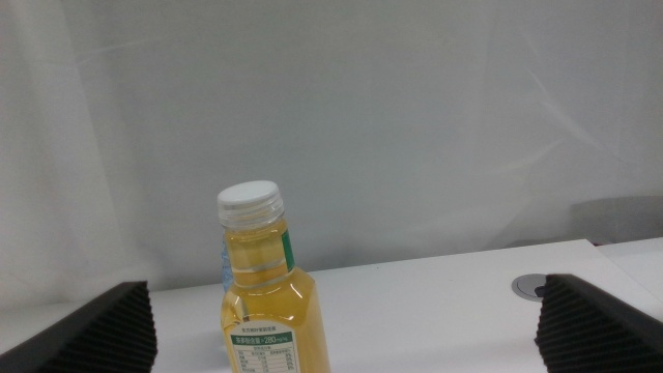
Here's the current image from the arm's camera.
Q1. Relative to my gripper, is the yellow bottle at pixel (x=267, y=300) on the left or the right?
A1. Hmm, left.

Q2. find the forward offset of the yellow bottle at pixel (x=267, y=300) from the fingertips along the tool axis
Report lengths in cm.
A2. 14.6 centimeters in the pointing direction.

